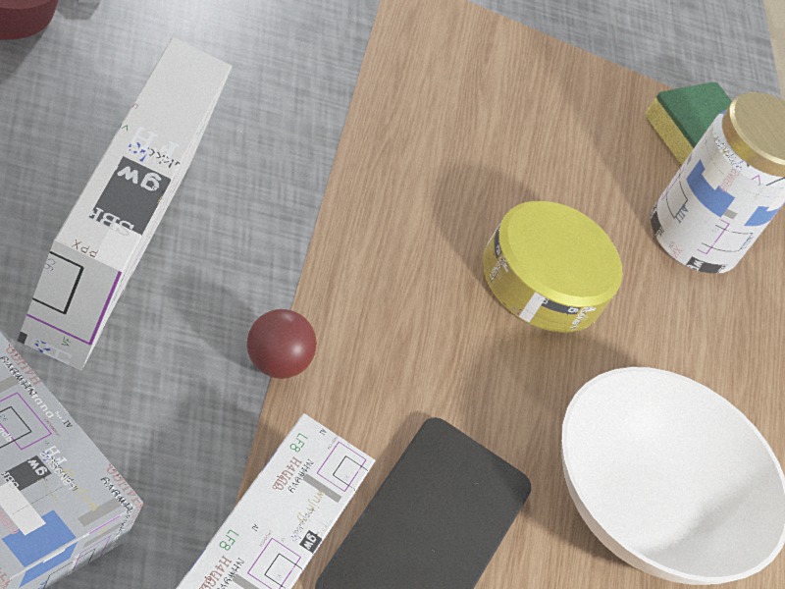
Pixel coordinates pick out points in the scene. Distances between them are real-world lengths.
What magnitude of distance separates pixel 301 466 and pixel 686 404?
0.886 feet

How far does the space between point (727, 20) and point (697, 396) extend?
43.3 centimetres

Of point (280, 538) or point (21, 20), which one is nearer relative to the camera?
point (280, 538)

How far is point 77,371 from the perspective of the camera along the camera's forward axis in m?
1.065

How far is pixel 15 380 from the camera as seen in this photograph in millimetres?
996

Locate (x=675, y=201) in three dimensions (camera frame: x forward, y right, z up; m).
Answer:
(1.280, 0.187, 0.061)

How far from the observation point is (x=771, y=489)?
1151mm

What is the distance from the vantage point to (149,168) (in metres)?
1.054

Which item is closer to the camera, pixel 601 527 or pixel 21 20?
pixel 601 527

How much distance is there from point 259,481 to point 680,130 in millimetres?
487

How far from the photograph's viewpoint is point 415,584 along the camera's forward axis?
104.7 centimetres

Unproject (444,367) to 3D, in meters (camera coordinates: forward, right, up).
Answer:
(1.165, 0.032, -0.044)

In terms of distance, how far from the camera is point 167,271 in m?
1.133

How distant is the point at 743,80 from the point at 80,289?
0.633 meters

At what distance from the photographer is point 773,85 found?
146.8 cm

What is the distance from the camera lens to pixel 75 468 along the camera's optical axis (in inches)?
38.43

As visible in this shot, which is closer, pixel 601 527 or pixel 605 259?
pixel 601 527
